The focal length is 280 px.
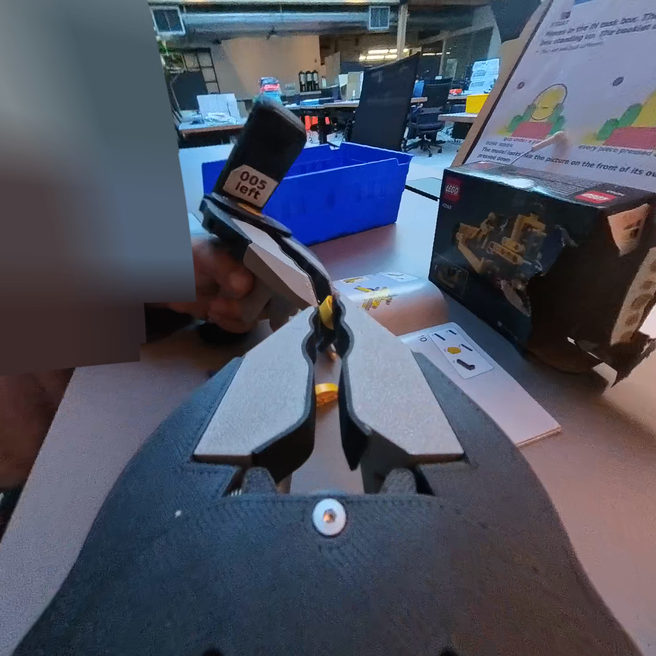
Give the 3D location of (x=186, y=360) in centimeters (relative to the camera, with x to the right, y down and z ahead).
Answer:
(-13.1, 3.0, 25.4)

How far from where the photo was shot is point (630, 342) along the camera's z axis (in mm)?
195

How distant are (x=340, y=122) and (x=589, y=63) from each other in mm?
5236

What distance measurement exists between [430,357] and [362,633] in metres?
0.22

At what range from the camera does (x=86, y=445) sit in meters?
0.20

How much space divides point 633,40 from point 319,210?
31.9cm

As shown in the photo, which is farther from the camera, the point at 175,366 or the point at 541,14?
the point at 541,14

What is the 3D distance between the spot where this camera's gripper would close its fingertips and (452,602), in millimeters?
126

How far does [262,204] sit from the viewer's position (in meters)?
0.26

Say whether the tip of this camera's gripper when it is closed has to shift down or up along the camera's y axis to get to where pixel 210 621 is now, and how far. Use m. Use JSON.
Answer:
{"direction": "down", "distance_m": 0.055}

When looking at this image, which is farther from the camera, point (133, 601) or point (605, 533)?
point (605, 533)

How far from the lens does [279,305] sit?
21.6 centimetres

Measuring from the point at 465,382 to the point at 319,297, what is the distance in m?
0.14

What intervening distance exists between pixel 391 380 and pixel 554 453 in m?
0.17

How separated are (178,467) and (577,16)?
1.497 feet

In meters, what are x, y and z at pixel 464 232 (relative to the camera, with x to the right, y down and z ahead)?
(0.130, -0.090, 0.261)

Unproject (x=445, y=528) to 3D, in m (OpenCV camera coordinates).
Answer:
(0.021, 0.035, 0.048)

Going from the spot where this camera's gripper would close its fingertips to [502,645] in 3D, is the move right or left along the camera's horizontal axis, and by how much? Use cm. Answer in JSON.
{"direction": "right", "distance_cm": 2.4}

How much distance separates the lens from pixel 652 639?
0.379ft

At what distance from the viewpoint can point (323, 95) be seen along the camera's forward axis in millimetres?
4925

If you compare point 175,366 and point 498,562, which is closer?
point 498,562

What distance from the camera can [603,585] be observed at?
12.8cm

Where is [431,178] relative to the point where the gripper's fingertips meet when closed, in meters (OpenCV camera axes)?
(0.262, -0.365, 0.547)

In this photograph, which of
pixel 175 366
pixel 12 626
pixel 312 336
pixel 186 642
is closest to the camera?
pixel 186 642

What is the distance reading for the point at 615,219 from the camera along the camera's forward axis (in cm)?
15.8

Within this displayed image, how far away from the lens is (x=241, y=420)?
0.07 meters

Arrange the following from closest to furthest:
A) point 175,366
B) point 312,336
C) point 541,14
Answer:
point 312,336 < point 175,366 < point 541,14
